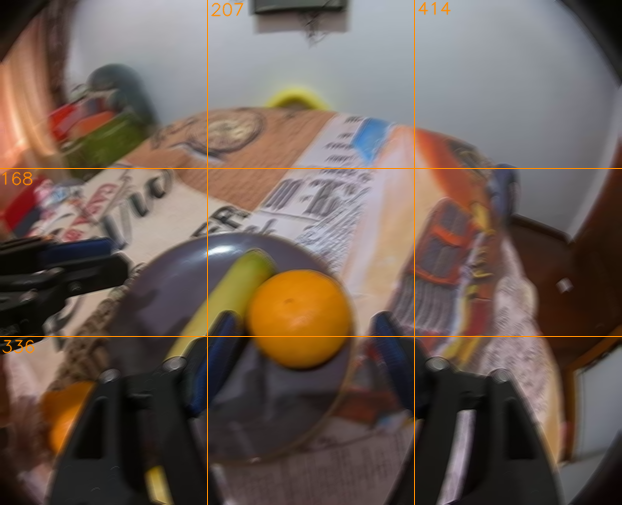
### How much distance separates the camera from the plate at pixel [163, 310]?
0.175 metres.

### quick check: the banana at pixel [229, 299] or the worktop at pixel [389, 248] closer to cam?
The banana.

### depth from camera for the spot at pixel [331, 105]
0.957 metres.

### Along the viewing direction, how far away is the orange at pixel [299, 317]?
0.133 metres.

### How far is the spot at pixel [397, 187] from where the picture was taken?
0.257 metres.

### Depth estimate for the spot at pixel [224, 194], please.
0.285 metres.

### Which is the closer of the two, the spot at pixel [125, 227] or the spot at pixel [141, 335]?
The spot at pixel [141, 335].

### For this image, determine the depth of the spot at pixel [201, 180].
0.300 metres.

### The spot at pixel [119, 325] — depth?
0.149 metres.

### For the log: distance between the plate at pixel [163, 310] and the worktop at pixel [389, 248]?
0.207 metres.

